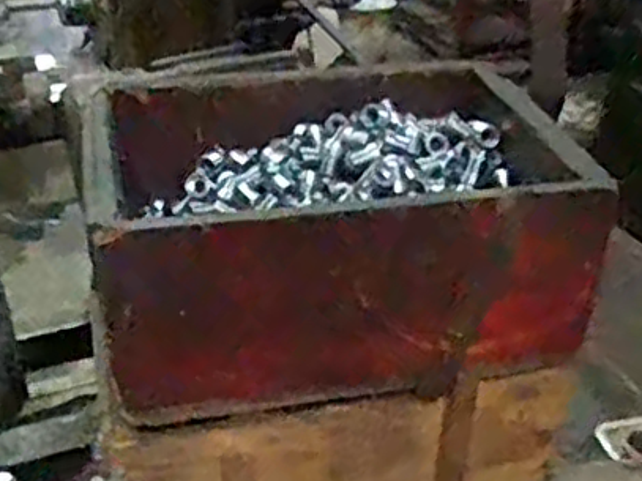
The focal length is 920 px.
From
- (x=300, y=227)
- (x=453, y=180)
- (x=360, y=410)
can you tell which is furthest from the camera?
(x=453, y=180)

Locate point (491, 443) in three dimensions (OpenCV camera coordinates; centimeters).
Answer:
(13.5, 16.2, 72.1)

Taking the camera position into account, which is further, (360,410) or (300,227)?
(360,410)

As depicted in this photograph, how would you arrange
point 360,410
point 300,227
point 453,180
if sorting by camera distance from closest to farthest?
point 300,227
point 360,410
point 453,180

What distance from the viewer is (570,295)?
2.199 ft

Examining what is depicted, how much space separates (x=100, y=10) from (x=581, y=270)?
842mm

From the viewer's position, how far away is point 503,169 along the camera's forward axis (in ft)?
2.416

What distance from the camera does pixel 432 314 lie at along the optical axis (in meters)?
0.644

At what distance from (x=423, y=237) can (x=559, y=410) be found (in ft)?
0.667

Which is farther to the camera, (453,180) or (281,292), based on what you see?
(453,180)

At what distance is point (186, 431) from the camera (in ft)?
2.110

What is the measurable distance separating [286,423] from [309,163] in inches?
7.91

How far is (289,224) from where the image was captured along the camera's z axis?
59.8cm

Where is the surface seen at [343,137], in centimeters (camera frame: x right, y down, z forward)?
(1.8, -8.1, 73.9)

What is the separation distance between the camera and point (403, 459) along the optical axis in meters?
0.708

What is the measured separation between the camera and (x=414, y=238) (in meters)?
0.616

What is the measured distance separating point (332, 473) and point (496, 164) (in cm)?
28.0

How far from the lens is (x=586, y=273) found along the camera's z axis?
667mm

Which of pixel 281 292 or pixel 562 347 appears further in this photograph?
pixel 562 347

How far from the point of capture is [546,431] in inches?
28.77

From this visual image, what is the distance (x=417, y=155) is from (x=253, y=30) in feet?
2.353

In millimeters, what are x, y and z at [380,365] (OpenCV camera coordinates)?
(43, 89, 654)

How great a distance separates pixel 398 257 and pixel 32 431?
45.0 centimetres
